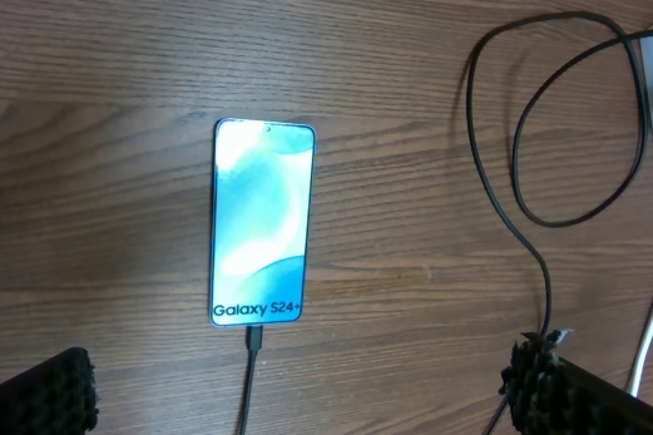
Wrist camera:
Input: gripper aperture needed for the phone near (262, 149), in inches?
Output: Approx. 2.9 in.
